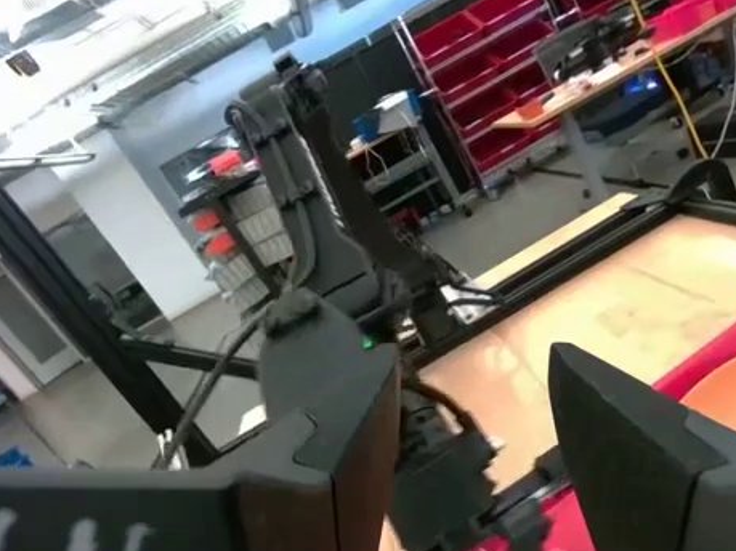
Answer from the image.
<question>Along the viewing direction, how far away is the spot at pixel column 459, row 282?
(A) 1.93 meters (B) 1.19 meters (C) 0.74 meters</question>
<answer>C</answer>
<question>I need the actual distance from the spot at pixel column 709, row 55 to the spot at pixel column 613, row 152, not the on-screen one.
(A) 0.55 meters (B) 0.86 meters</question>
<answer>B</answer>
<question>Quick one: depth of the spot at pixel column 265, row 218?
(A) 7.25 meters (B) 12.02 meters (C) 2.63 meters (D) 4.37 meters</question>
<answer>C</answer>
<question>Can you tell if the spot at pixel column 100, row 277 is closer to the camera than the spot at pixel column 87, row 348?
(A) Yes (B) No</question>
<answer>B</answer>
